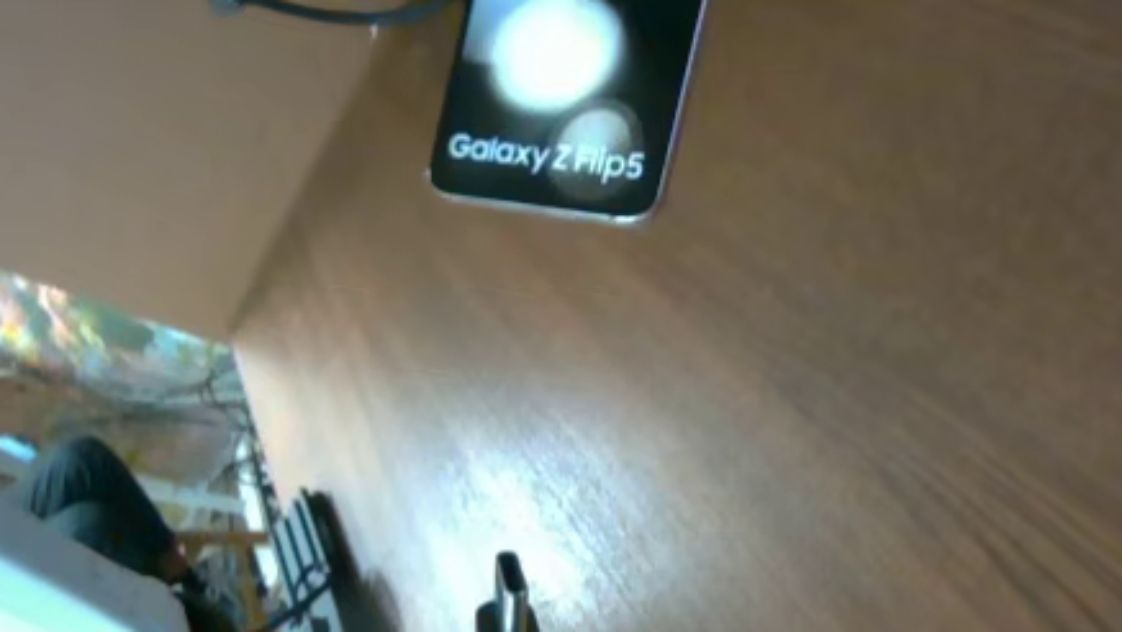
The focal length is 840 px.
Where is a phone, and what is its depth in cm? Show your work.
Pixel: (581, 21)
Opposite edges: (459, 48), (682, 99)
Size in the image = √((682 − 459)² + (99 − 48)²) = 229 px
Actual size ≈ 6.4 cm
Distance from the camera = focal length × actual size / size in the image = 840 × 6.4 / 229 = 23.5 cm
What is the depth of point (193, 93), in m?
0.79
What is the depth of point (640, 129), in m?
0.22
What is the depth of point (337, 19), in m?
0.78
